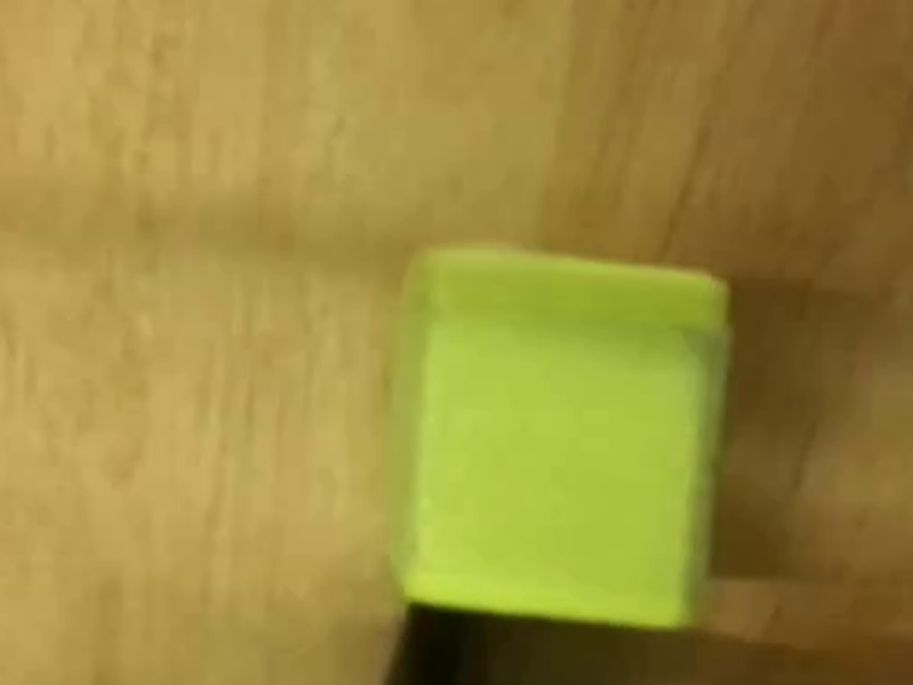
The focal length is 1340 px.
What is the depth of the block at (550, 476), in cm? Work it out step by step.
Physical span ≈ 3.4 cm
Opposite edges: (536, 617), (572, 258)
Apparent span = √((572 − 536)² + (617 − 258)²) = 361 px
Distance = focal length × physical span ÷ apparent span = 1340 × 3.4 ÷ 361 = 12.6 cm
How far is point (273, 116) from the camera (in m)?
0.15
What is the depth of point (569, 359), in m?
0.12
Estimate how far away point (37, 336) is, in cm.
15.0
